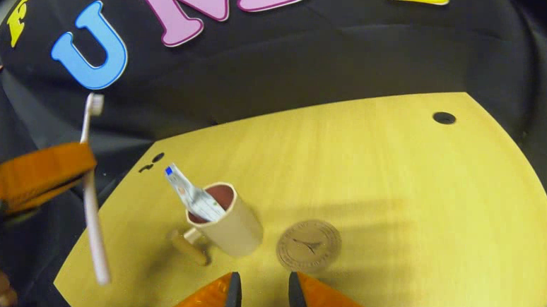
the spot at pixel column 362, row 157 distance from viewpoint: 40 cm.
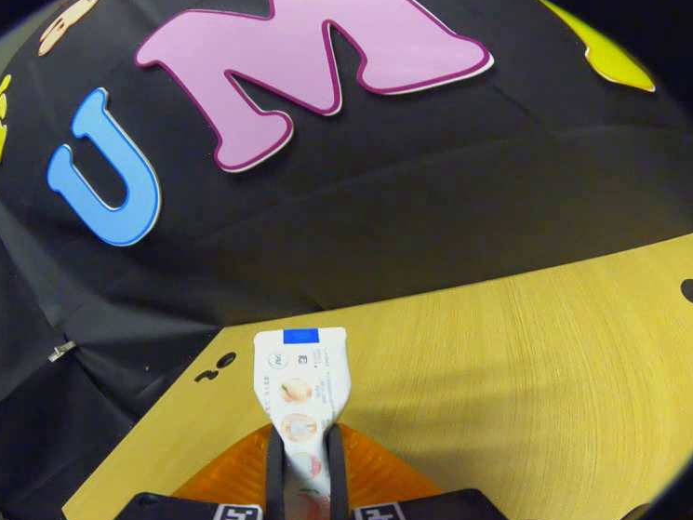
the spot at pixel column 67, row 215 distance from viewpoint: 45 cm.
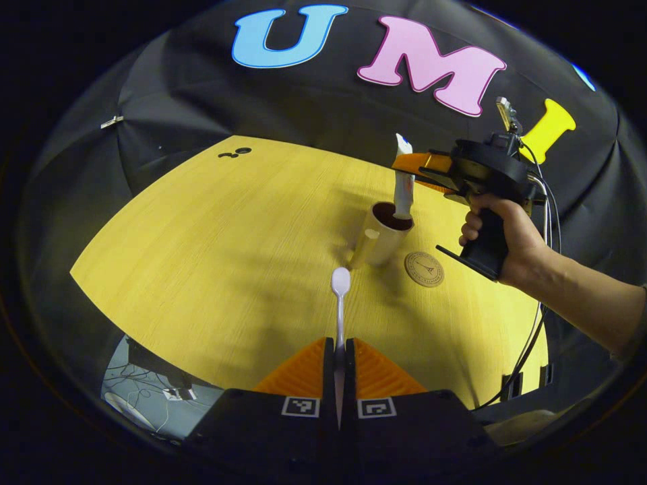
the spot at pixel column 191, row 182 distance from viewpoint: 47 cm.
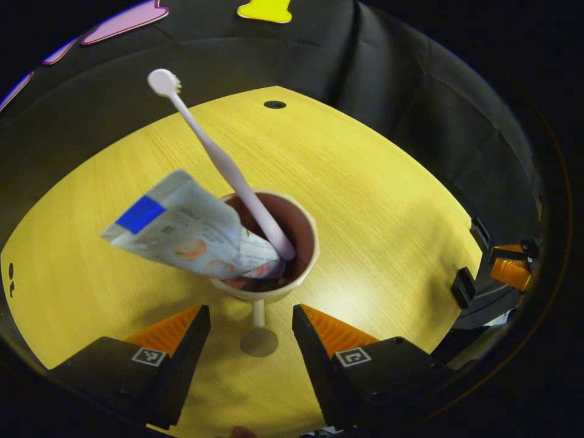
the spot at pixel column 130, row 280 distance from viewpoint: 16 cm.
